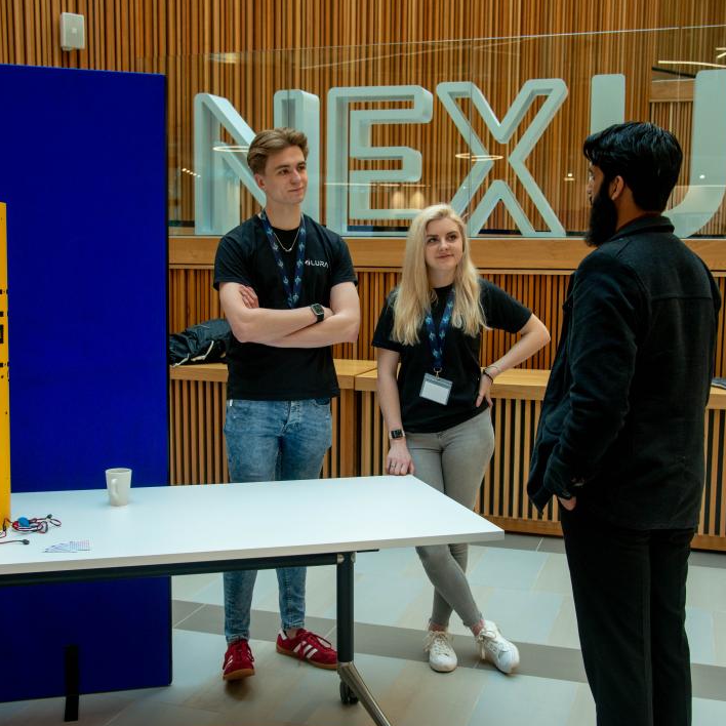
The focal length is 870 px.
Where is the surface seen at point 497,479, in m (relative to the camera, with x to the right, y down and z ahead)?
(0.75, 0.65, 4.79)

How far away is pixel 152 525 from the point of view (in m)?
2.35

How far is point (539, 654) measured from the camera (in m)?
3.29

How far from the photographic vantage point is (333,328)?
9.68 feet

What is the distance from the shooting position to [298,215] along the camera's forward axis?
3045mm

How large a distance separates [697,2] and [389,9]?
334 centimetres

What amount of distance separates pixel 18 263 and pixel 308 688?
1700 mm

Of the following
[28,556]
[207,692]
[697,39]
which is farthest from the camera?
[697,39]

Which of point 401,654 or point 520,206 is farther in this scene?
point 520,206

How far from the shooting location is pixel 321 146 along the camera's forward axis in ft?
17.8

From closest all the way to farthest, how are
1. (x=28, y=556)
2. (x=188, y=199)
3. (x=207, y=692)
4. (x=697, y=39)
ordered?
1. (x=28, y=556)
2. (x=207, y=692)
3. (x=697, y=39)
4. (x=188, y=199)

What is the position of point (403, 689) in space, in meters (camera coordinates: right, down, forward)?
(0.14, 1.13, 2.98)

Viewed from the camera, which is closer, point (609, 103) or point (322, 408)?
point (322, 408)

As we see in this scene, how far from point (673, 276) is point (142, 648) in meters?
2.16

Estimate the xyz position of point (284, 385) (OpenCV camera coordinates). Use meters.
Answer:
(-0.27, 0.07, 2.93)

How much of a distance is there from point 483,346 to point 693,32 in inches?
83.1

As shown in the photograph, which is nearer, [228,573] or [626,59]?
[228,573]

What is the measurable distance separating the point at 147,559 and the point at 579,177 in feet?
12.4

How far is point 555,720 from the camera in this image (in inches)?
110

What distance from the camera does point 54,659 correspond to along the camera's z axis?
9.54 ft

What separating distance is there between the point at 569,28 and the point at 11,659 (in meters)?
4.70

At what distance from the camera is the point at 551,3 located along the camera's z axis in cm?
544

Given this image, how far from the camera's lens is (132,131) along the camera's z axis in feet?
9.02
